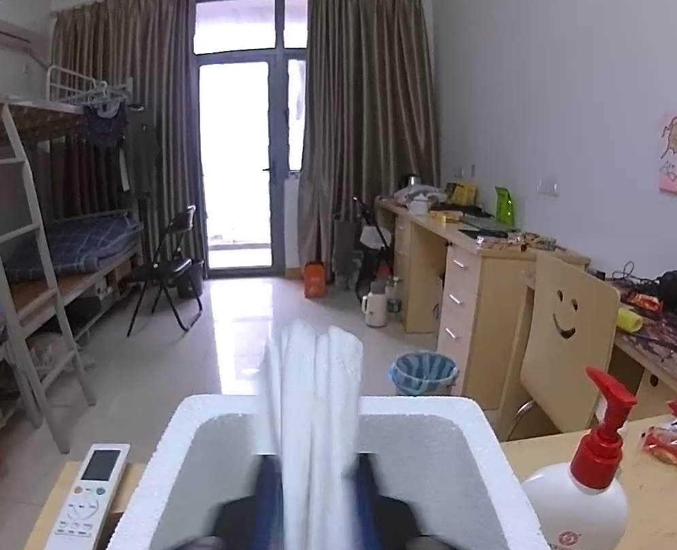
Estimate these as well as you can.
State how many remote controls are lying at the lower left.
There is one remote control.
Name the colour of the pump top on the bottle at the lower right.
Red
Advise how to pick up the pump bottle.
Grip it around the body and keep it upright, without pressing down on the pump.
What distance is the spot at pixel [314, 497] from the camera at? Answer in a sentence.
The spot at pixel [314, 497] appears at a camera distance of 0.09 m.
